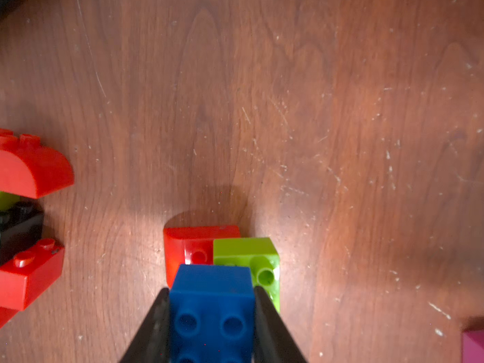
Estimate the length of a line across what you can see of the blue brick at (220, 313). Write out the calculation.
True size: about 2.8 cm
Edge pixels: (170, 313), (253, 313)
Size in pixels = 253 - 170 = 83 px
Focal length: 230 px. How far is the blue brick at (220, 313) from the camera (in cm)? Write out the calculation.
Depth = focal length * true size / size in pixels = 230 * 2.8 / 83 = 7.8 cm
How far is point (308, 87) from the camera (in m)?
0.141
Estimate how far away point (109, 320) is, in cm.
16.0
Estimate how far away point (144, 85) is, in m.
0.141
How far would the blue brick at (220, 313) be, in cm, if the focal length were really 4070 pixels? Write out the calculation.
Depth = focal length * true size / size in pixels = 4070 * 2.8 / 83 = 137.3 cm
